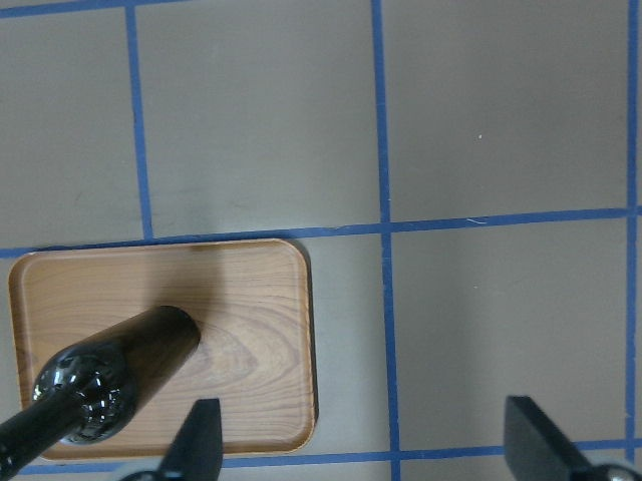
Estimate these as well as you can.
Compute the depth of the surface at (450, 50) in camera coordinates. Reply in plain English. The camera is 45.4cm from the surface at (450, 50).
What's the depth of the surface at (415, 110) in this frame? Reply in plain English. I'd say 46.0cm.
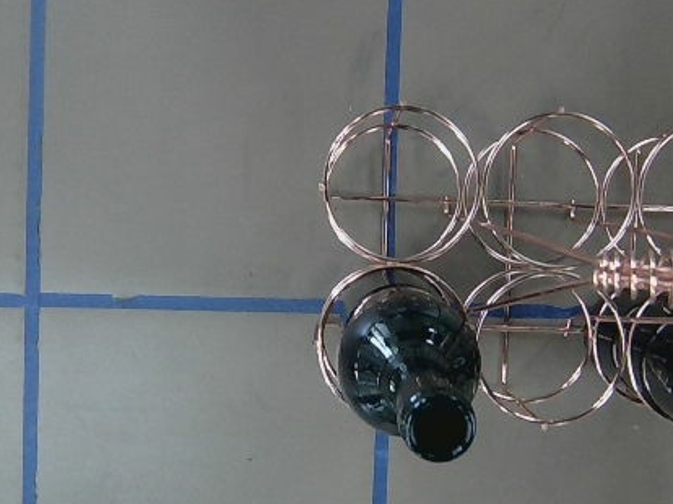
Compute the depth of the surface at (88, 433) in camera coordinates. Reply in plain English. The camera is 52.7cm from the surface at (88, 433).
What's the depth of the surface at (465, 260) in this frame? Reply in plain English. I'd say 52.8cm.
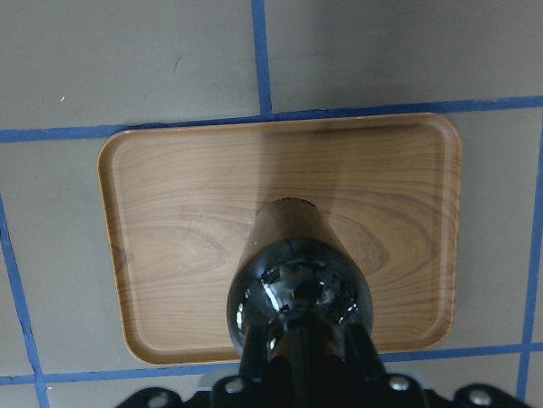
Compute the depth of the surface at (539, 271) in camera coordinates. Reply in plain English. The camera is 39.7cm from the surface at (539, 271).
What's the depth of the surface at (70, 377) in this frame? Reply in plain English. I'd say 41.7cm.
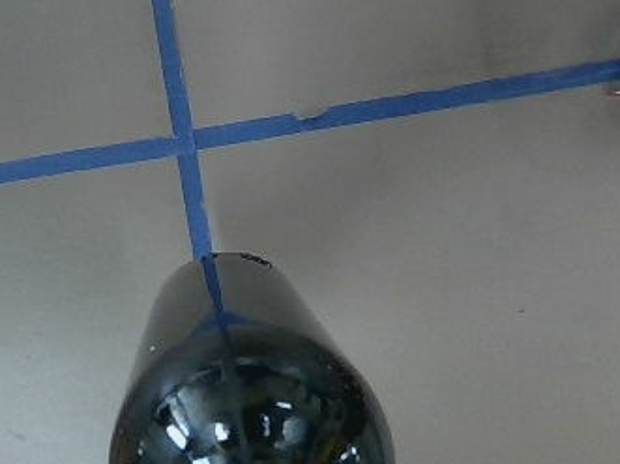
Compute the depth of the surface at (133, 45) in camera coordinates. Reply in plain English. The camera is 41.7cm from the surface at (133, 45).
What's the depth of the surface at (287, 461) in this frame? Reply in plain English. I'd say 19.4cm.
